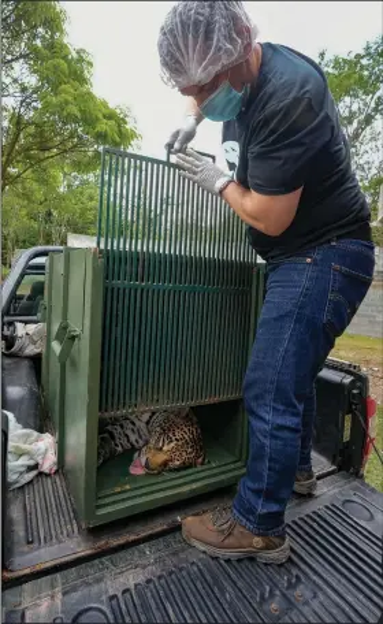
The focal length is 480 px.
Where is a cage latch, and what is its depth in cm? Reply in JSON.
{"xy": [64, 341], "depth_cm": 146.8}
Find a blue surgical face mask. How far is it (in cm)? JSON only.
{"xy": [223, 103], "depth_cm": 129.6}
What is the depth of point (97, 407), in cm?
134.0
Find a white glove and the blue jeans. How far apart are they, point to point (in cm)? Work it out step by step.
White glove: pixel (203, 171), depth ~ 137.5 cm
Blue jeans: pixel (293, 371), depth ~ 130.4 cm
Gap across the image ~ 61.7 cm
Depth gap = 137.5 - 130.4 = 7.1 cm
Total distance = sqrt(gap across the image**2 + depth gap**2) = sqrt(61.7**2 + 7.1**2) = 62.1 cm
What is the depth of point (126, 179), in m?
1.320
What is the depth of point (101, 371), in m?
1.360
